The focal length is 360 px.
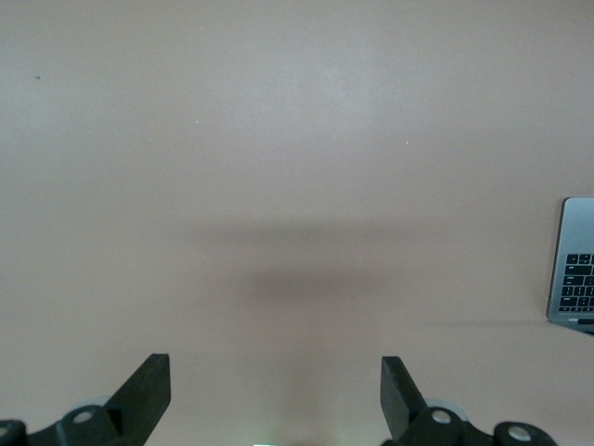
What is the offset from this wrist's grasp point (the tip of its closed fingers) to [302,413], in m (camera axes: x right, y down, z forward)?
(0.014, 0.284, 0.500)

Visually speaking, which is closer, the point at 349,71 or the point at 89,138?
the point at 349,71

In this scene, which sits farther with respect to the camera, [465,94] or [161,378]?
[465,94]

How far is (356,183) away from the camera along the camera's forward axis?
0.57m

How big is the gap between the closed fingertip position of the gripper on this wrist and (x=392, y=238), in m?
0.46

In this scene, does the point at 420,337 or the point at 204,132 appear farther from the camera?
the point at 420,337

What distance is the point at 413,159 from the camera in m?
0.56

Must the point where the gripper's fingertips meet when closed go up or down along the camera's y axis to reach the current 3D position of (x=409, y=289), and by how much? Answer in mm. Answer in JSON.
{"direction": "down", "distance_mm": 42}

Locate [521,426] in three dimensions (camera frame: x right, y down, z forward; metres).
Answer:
(0.062, 0.056, 0.100)

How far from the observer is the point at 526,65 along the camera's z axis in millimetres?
524

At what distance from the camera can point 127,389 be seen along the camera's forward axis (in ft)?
0.40

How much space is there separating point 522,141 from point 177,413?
0.76 meters

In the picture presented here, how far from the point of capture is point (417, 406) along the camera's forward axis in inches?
4.51

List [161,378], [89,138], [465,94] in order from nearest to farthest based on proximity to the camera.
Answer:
[161,378], [465,94], [89,138]

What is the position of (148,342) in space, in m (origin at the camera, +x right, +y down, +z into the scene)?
(-0.273, 0.208, 0.647)

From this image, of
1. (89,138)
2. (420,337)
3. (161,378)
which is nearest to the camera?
(161,378)

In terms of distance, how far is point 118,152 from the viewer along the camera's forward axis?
22.73 inches

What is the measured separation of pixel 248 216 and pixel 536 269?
1.585 feet

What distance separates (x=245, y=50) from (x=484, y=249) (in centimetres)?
48.9

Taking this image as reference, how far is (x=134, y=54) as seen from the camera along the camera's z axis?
21.45 inches

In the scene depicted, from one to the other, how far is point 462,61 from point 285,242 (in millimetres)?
384

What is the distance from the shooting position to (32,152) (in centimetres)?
58.4

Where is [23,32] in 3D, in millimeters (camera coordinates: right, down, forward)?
(-420, -297, 545)

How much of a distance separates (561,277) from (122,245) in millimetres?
735

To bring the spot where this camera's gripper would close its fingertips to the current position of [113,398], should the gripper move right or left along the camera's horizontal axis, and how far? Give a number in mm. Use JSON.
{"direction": "left", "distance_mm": 52}

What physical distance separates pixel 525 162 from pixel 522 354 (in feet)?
1.09

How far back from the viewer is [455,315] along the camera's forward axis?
0.61 meters
